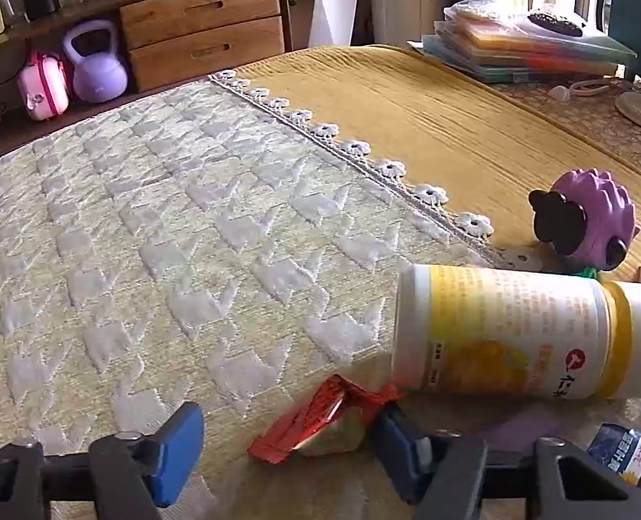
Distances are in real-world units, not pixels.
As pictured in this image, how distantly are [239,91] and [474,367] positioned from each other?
1.142ft

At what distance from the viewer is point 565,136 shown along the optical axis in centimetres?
33.8

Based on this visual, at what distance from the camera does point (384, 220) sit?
25.6 cm

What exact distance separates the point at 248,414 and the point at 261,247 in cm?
9.8

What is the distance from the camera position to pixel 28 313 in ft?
0.71

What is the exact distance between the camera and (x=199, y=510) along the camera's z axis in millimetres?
141

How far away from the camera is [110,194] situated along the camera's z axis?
29.5cm

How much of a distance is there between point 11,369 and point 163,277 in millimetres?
91

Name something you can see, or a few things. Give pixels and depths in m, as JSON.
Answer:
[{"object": "small dark bottle", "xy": [633, 460], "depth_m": 0.126}, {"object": "cream quilted cloth", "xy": [71, 257], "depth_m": 0.248}]

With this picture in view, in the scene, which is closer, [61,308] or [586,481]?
[586,481]

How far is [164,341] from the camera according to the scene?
7.83 inches

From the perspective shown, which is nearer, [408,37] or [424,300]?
[424,300]

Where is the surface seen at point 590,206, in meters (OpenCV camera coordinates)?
(0.127, -0.027, 0.198)

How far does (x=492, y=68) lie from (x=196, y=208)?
32.3cm

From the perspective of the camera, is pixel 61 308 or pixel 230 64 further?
pixel 230 64

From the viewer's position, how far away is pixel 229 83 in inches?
17.05

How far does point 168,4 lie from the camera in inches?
48.80

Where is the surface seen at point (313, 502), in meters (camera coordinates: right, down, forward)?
(-0.001, 0.080, 0.143)
